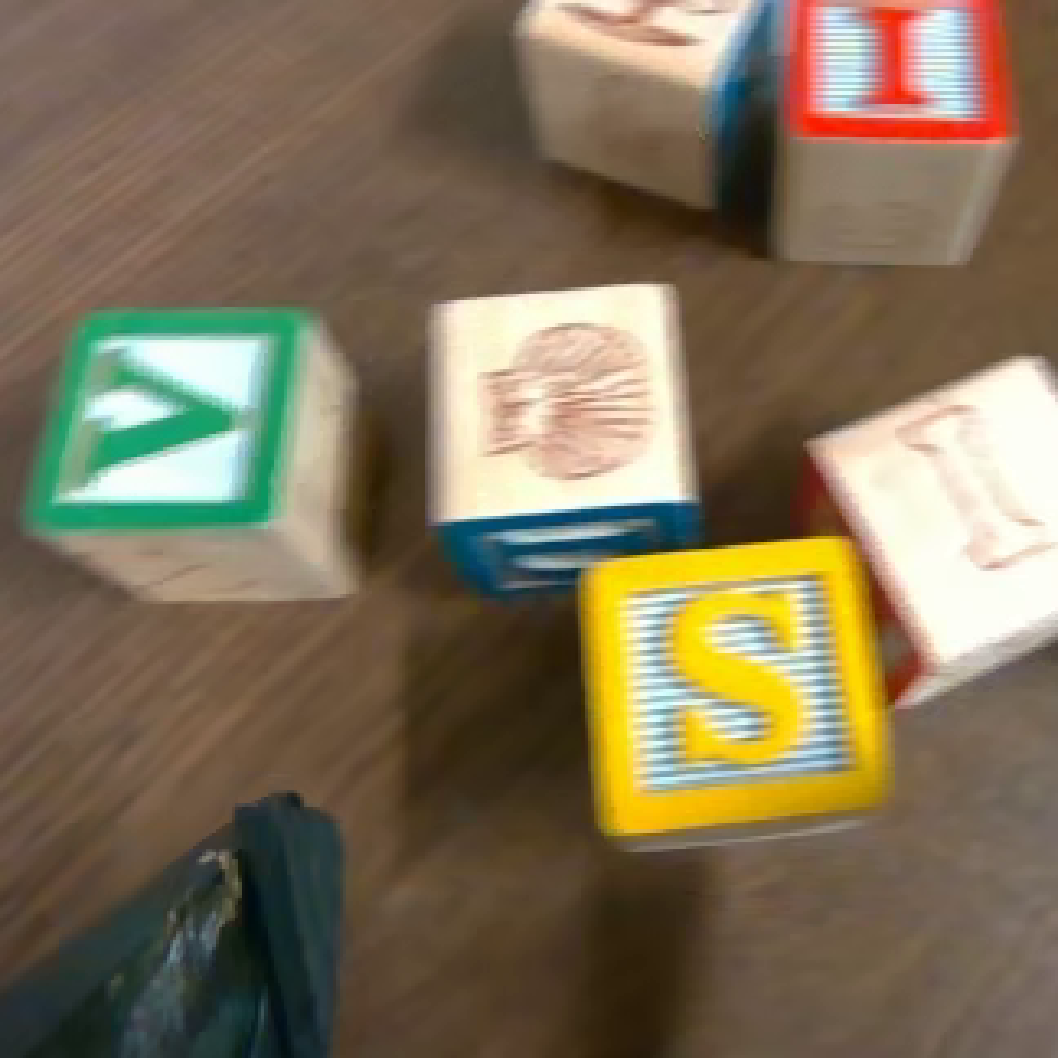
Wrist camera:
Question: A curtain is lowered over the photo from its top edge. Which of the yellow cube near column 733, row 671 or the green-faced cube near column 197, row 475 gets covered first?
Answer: the green-faced cube

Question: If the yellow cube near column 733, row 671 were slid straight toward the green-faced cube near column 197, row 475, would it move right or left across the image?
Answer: left

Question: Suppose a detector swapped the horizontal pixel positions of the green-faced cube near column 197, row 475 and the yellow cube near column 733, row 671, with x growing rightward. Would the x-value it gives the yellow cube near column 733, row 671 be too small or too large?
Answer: too small

